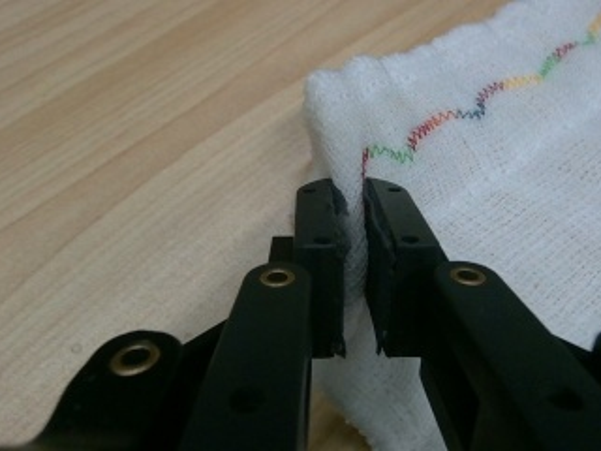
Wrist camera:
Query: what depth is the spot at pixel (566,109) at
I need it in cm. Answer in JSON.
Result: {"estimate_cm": 13}
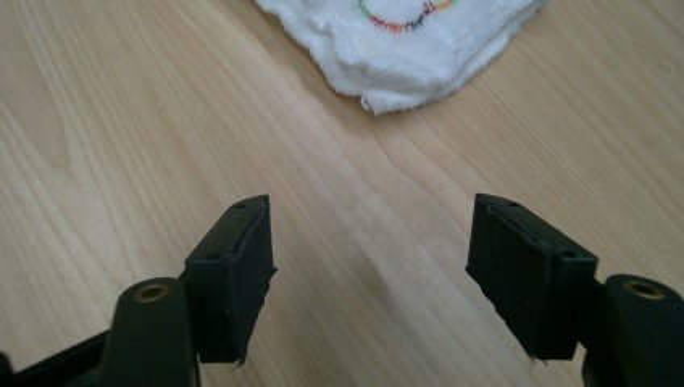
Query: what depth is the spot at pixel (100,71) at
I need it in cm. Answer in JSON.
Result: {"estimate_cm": 14}
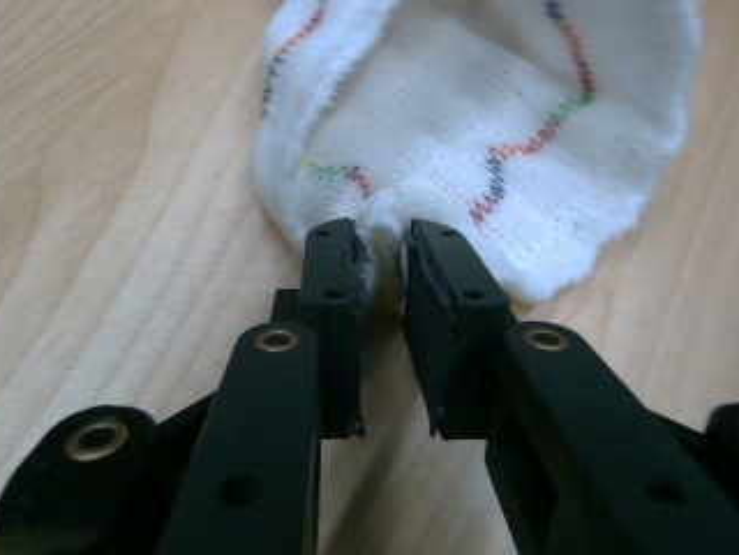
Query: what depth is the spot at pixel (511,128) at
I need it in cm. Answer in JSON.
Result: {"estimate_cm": 12}
